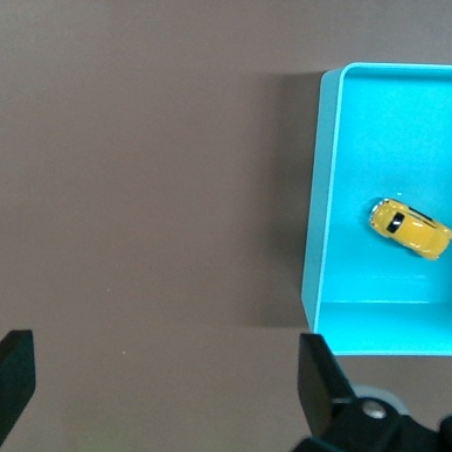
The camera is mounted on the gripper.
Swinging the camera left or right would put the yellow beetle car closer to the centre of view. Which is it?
right
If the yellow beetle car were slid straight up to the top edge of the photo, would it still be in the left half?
no
